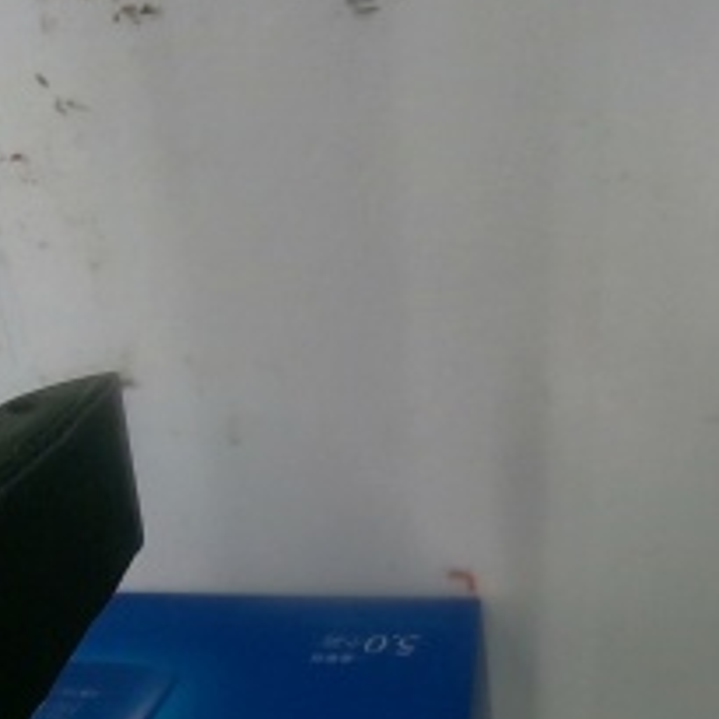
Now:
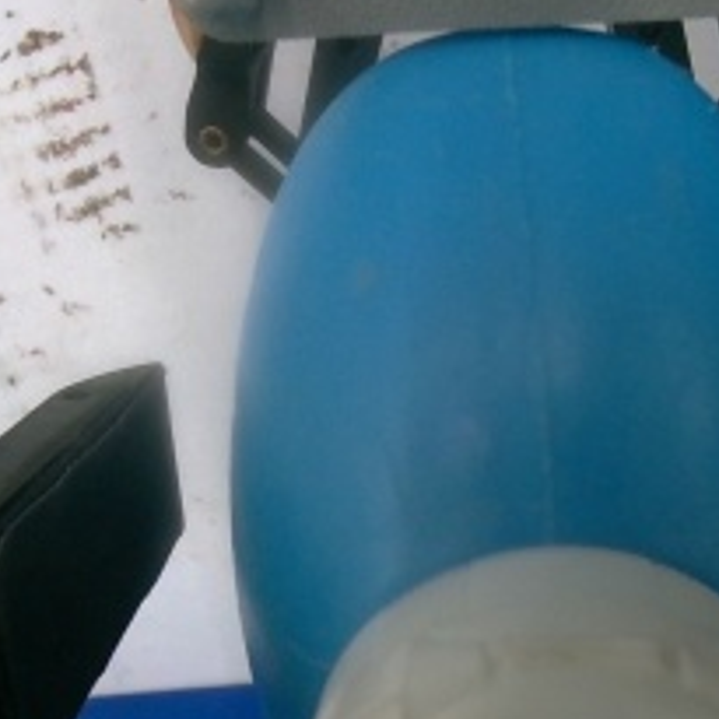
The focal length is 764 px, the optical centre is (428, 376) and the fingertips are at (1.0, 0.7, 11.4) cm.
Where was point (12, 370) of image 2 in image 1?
out of view
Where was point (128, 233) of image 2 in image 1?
[146, 17]
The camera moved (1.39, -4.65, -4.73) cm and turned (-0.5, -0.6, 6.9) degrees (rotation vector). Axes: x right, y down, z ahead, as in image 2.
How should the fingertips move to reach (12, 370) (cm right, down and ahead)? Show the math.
Match in image 1: out of view, so can't triangulate
Depth by eye ≈ 29.3 cm
Right of the camera = (x − centre x) × depth / focal length = (12 − 428) × 29.3 / 764 = -16.0 cm
Down from the camera = (y − centre y) × depth / focal length = (370 − 376) × 29.3 / 764 = -0.2 cm
From the fingertips = (right, down, depth) − fingertips = (-16.0, -0.2, 29.3) − (1.0, 0.7, 11.4) = (-17.0, -0.9, 17.9) cm
Between the fingers? no
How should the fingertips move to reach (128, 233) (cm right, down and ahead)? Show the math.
Match in image 1: (146, 17)
Lens distortion: small
With the camera's turn undone = (146, 17) rotated by (0.5, 0.6, -6.9) degrees = (113, 46)
Disparity in y = 46 − 233 = -187 px
Pixels from centre = 46 − 376 = -330 px
Depth = (focal length × move down − pixels from centre × move ahead) / disparity = (764 × (-4.65) − (-330) × (-4.73)) / (-187) = (-3552.6 − 1560.9) / (-187) = -5113.5 / (-187) = 27.3 cm
Right of the camera = (x − centre x) × depth / focal length = (128 − 428) × 27.3 / 764 = -10.7 cm
Down from the camera = (y − centre y) × depth / focal length = (233 − 376) × 27.3 / 764 = -5.1 cm
From the fingertips = (right, down, depth) − fingertips = (-10.7, -5.1, 27.3) − (1.0, 0.7, 11.4) = (-11.7, -5.8, 15.9) cm
Between the fingers? no
